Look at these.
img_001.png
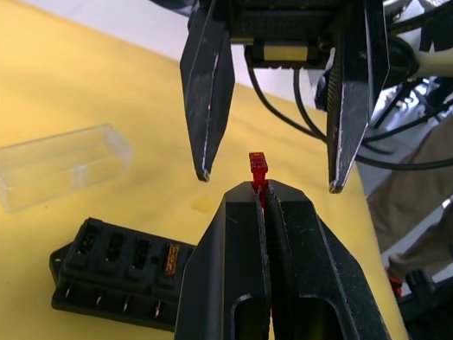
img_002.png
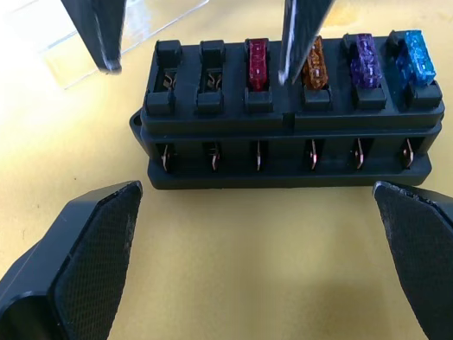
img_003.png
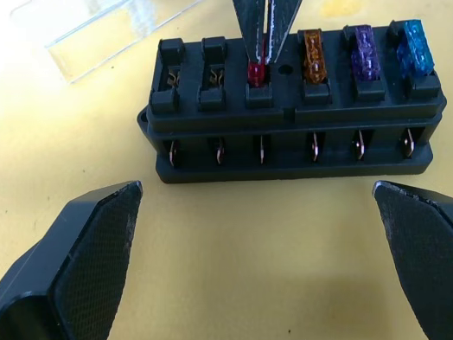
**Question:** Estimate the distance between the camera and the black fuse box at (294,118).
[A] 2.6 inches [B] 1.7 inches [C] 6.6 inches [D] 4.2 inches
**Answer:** [D]

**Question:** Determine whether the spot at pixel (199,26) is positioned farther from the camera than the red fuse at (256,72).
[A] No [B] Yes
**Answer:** [B]

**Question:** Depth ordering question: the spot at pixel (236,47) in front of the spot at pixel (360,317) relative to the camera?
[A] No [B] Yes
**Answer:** [A]

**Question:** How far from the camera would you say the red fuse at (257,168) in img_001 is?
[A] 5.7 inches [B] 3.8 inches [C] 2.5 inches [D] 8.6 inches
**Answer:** [B]

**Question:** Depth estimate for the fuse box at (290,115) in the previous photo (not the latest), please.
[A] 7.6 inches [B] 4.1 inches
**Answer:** [B]

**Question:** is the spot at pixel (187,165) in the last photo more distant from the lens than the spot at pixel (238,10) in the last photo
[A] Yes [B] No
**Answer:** [A]

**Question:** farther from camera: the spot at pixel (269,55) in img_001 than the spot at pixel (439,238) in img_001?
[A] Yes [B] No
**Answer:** [B]

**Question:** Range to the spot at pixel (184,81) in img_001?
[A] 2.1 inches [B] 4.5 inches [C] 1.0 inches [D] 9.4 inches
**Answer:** [B]

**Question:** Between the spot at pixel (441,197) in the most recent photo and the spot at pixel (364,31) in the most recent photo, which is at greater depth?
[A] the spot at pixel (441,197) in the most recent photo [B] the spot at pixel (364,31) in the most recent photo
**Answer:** [B]

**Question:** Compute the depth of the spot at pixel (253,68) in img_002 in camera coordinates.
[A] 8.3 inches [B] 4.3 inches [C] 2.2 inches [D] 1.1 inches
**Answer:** [B]

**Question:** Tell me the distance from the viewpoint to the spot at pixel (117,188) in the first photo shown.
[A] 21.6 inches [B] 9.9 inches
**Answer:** [B]

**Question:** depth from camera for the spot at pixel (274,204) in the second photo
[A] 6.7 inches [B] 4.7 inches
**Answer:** [B]

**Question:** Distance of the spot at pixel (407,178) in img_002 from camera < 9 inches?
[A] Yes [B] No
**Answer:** [A]

